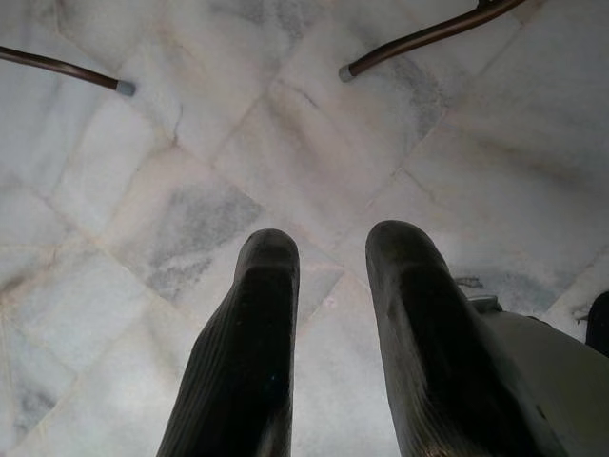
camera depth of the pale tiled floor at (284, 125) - 0.70 metres.
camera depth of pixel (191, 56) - 0.75 metres.
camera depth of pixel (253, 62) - 0.72 metres.
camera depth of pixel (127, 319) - 0.74 metres.
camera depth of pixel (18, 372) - 0.79 metres.
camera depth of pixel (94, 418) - 0.75 metres.
